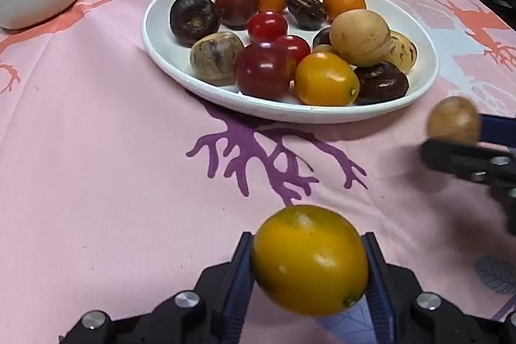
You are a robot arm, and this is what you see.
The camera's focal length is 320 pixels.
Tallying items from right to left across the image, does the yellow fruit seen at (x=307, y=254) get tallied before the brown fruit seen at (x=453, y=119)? no
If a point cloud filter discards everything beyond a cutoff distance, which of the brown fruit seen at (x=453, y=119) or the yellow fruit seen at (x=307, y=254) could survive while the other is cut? the yellow fruit
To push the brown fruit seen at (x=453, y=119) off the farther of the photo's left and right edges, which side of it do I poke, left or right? right
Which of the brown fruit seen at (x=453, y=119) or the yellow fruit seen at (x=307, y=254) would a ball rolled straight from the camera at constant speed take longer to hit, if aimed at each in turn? the brown fruit
